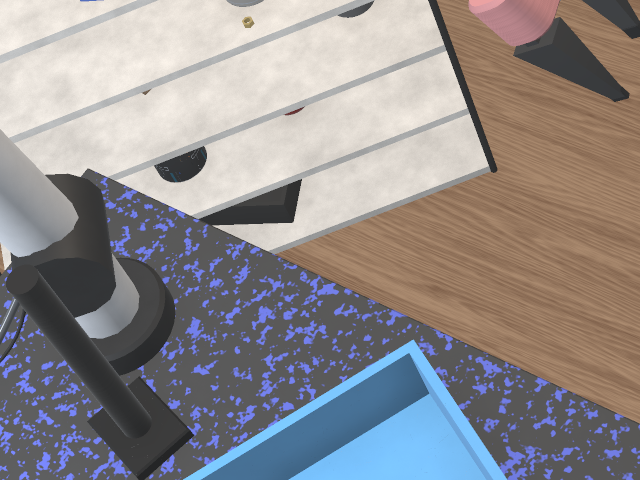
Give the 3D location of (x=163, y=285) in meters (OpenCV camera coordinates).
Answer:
(-0.148, 0.043, 1.678)

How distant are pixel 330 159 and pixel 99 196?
2.731 feet

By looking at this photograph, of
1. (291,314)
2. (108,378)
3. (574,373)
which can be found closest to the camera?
(108,378)

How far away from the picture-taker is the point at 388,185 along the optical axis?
2529mm

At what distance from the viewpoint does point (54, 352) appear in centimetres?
171.1

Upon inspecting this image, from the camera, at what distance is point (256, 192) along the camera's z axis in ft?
7.948

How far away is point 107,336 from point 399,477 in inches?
12.61

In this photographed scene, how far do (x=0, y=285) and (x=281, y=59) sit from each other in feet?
2.284

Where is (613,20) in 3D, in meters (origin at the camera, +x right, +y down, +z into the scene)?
(0.256, -0.192, 1.548)

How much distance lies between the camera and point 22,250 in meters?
1.539

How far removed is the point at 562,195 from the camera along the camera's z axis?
244.7 cm

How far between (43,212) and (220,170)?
946mm

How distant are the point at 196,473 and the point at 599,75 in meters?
0.478

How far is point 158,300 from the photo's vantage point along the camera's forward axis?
1664mm

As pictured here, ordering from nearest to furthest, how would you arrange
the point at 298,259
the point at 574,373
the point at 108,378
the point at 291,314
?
1. the point at 108,378
2. the point at 291,314
3. the point at 574,373
4. the point at 298,259

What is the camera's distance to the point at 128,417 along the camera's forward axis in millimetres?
1581

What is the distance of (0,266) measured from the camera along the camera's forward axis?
2676mm

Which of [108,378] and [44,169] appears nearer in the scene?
[108,378]

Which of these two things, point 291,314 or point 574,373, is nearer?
point 291,314

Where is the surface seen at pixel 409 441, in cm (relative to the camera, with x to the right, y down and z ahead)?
(7.8, 17.5, 153.9)

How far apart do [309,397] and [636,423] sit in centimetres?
29.6

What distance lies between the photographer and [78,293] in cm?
157.4

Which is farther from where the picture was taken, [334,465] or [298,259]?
[298,259]
